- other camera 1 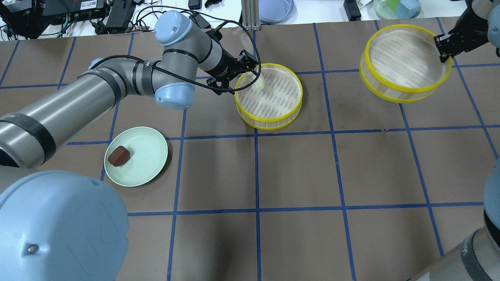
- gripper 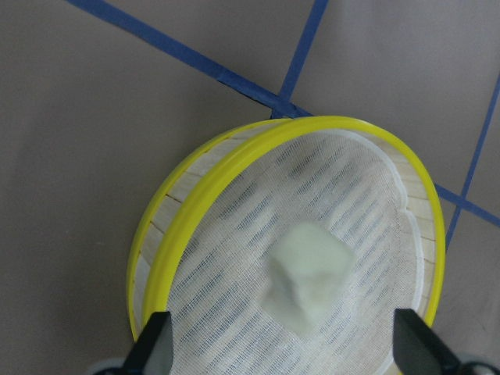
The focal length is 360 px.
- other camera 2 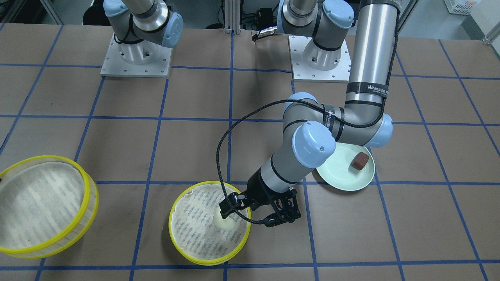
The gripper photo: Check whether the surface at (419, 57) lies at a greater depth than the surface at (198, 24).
Yes
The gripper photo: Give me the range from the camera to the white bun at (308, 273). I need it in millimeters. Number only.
248
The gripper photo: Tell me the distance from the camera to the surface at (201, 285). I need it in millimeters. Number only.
215
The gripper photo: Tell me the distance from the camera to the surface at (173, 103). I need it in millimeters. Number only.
223
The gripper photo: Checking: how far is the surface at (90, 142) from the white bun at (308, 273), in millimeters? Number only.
161
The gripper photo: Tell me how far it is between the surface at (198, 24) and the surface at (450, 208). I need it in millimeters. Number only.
306
